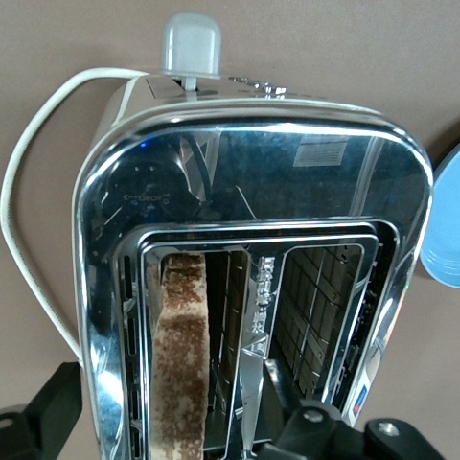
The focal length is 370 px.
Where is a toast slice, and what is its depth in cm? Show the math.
Position in the image: (179, 374)
Edge pixels: (154, 356), (209, 357)
Size in the image = √((209 − 154)² + (357 − 356)²) = 55 px
Actual size ≈ 1.9 cm
Distance = focal length × actual size ÷ size in the image = 370 × 1.9 ÷ 55 = 12.8 cm
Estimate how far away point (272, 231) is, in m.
0.145
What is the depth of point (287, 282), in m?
0.198
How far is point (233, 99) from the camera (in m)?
0.134
